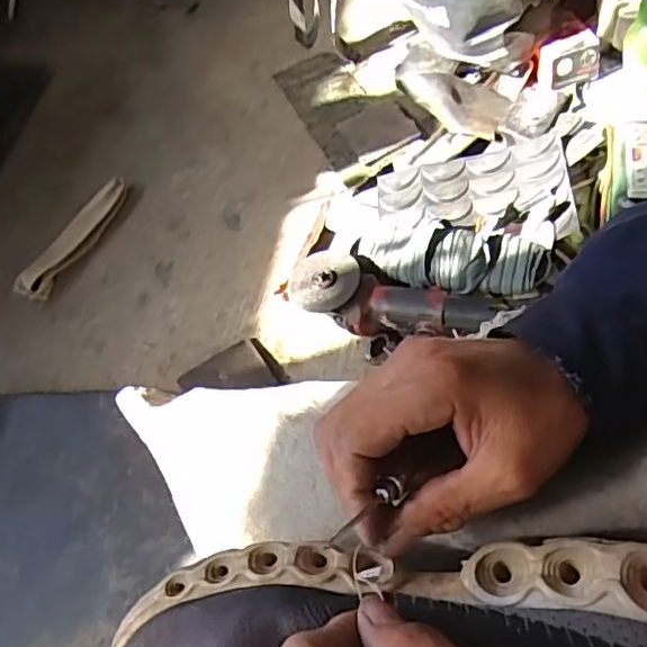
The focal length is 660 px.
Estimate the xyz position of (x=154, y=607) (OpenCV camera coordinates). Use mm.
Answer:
(-73, 125, 295)

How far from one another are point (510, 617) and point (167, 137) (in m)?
0.919

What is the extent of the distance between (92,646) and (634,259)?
0.682 metres

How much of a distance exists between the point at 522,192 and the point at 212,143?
469 mm

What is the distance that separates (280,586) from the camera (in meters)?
0.287

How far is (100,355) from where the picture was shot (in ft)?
2.957

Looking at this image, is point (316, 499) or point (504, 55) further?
point (504, 55)

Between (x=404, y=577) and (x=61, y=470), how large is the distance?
655 millimetres

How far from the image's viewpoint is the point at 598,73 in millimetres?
890

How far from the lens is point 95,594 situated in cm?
73.3

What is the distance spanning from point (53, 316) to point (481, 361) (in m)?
0.803

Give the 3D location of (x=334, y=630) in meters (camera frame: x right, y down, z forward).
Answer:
(0.005, 0.116, 0.247)

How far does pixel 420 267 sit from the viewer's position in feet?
2.666

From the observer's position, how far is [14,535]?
2.557 ft

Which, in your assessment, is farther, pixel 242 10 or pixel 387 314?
pixel 242 10

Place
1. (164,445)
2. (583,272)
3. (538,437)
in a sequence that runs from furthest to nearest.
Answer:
(164,445) → (583,272) → (538,437)

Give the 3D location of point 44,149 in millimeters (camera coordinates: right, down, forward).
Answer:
(-387, -243, 987)

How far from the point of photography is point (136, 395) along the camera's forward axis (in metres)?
0.452

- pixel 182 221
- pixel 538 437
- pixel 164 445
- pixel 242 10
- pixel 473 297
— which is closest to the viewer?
pixel 538 437

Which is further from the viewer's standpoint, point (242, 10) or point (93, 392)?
point (242, 10)

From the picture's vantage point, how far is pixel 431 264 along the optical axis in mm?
813

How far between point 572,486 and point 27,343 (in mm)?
806

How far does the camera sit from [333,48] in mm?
1035
